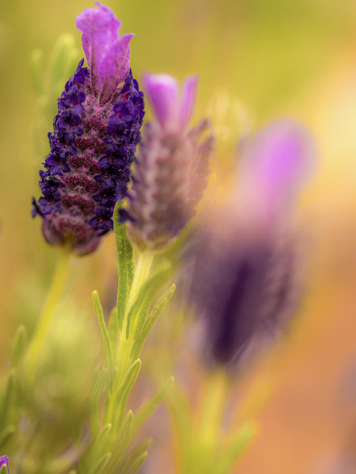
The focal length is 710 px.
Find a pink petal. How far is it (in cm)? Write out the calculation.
Location: (280, 157)
Edges: (265, 191), (297, 122)
Span in the image = √((297 − 265)² + (191 − 122)²) = 76 px
True span ≈ 1.3 cm
Depth = focal length × true span / span in the image = 710 × 1.3 / 76 = 12.1 cm
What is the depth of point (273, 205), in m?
0.120
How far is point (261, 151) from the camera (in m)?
0.118
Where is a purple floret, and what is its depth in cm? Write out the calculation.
Location: (86, 164)
Edges: (63, 243), (129, 70)
Span in the image = √((129 − 63)² + (243 − 70)²) = 185 px
True span ≈ 2.3 cm
Depth = focal length × true span / span in the image = 710 × 2.3 / 185 = 8.8 cm
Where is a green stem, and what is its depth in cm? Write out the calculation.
Location: (124, 342)
Edges: (108, 421), (144, 252)
Span in the image = √((144 − 108)² + (421 − 252)²) = 173 px
True span ≈ 2.2 cm
Depth = focal length × true span / span in the image = 710 × 2.2 / 173 = 9.0 cm
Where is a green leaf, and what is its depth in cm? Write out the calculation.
Location: (123, 266)
Edges: (121, 203), (122, 329)
Span in the image = √((122 − 121)² + (329 − 203)²) = 126 px
True span ≈ 1.6 cm
Depth = focal length × true span / span in the image = 710 × 1.6 / 126 = 9.0 cm
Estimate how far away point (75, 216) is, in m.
0.091
